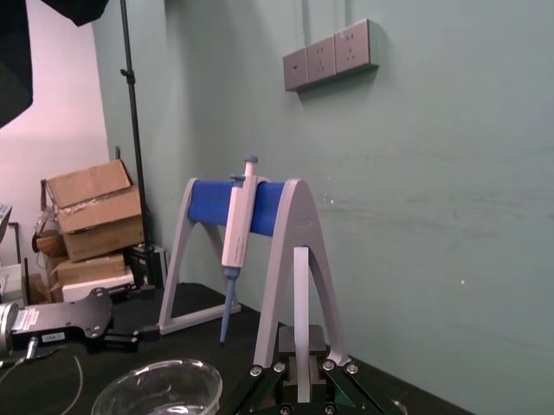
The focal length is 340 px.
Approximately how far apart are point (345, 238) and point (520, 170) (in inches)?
15.36

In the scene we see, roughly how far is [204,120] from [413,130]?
835mm

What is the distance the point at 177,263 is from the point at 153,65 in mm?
1290

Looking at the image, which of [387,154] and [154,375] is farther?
[387,154]

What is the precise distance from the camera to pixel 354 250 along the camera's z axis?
81.4 cm

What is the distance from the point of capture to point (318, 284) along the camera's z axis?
44.8 cm

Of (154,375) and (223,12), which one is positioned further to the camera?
(223,12)

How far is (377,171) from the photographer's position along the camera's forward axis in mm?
737

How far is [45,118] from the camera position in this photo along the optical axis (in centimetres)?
215.9

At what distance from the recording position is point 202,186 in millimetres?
579

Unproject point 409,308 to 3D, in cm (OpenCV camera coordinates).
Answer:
(27.5, 20.3, 72.2)

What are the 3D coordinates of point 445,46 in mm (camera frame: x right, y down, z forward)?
(292, -296, 599)

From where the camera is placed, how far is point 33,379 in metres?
0.491

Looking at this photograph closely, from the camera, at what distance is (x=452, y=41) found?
1.933 feet

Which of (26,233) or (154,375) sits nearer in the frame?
(154,375)

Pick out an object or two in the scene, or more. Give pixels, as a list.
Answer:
- stirring rod (301, 293)

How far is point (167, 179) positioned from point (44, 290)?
1.286 m

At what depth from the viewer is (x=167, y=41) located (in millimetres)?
1415
